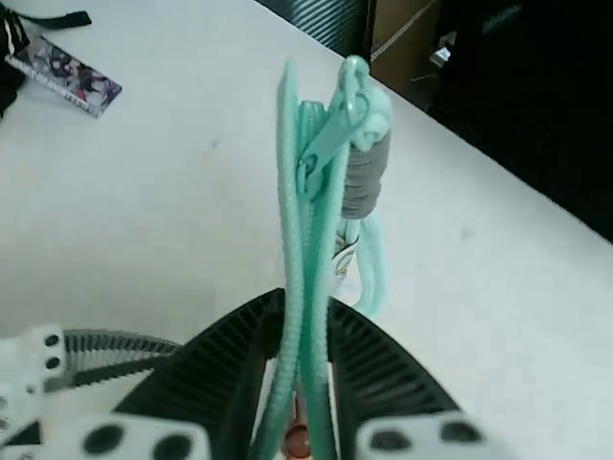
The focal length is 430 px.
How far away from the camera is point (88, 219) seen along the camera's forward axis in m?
0.409

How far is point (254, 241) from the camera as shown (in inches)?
16.38

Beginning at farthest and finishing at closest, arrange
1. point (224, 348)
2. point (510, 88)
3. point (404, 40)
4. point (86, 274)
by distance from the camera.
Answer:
point (404, 40), point (510, 88), point (86, 274), point (224, 348)

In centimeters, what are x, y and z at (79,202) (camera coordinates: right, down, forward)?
(-22.7, -2.6, 41.6)

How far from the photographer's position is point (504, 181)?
1.551ft

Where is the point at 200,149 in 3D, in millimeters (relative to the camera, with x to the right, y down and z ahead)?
(-124, -86, 461)

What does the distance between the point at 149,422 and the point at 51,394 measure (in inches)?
5.54

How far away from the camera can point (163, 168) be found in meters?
0.445

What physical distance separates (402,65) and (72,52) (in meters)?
1.005

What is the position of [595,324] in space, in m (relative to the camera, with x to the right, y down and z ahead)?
(0.262, 0.088, 0.407)

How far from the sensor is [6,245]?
1.267 ft

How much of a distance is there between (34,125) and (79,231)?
143 millimetres

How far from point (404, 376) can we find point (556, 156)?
54.3cm

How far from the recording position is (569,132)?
1.705 feet

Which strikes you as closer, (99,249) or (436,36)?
(99,249)

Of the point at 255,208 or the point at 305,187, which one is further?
the point at 255,208

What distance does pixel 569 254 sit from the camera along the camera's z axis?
1.439 ft

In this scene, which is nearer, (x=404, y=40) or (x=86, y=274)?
(x=86, y=274)

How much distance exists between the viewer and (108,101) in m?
0.473

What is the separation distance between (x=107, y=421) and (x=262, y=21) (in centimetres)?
57.5

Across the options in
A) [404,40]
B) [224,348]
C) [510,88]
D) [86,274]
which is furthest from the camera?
[404,40]

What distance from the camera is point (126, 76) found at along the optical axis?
0.498m

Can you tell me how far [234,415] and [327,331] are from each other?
38mm
